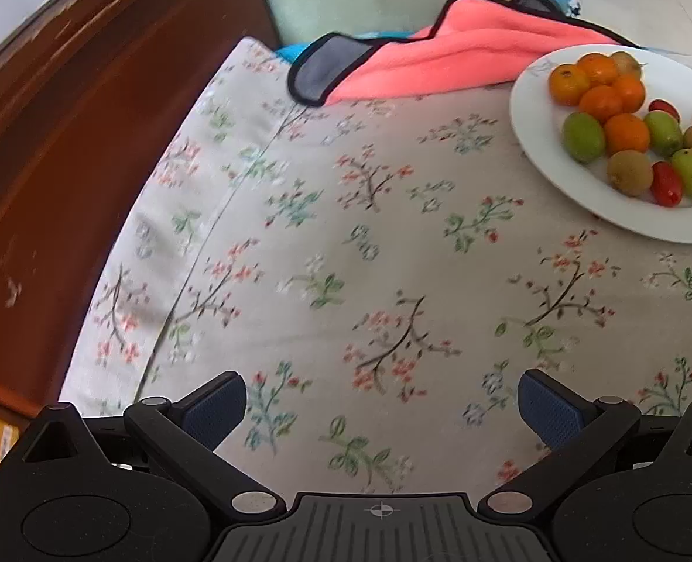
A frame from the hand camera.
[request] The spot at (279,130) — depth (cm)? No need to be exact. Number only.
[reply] 34
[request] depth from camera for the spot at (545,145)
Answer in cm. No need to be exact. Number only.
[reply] 25
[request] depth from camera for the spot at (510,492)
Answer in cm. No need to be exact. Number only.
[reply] 6
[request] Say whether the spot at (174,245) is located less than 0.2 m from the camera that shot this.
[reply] no
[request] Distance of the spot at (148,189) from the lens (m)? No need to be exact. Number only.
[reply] 0.28
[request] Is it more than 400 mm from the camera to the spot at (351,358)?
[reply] no
